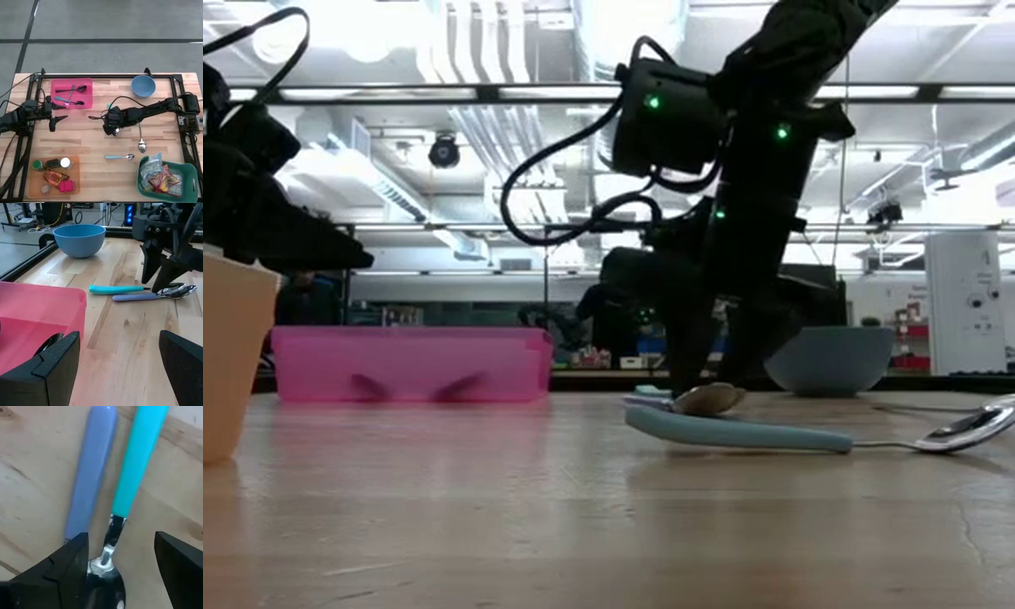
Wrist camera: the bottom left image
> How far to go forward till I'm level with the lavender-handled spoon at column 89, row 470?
To be level with the lavender-handled spoon at column 89, row 470, the gripper must still advance 2.5 cm.
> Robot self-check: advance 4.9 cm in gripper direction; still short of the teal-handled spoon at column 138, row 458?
No
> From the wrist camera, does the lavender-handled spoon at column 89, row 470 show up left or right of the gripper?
With the gripper as reference, the lavender-handled spoon at column 89, row 470 sits to the left.
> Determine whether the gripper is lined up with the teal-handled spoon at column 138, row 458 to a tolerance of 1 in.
No
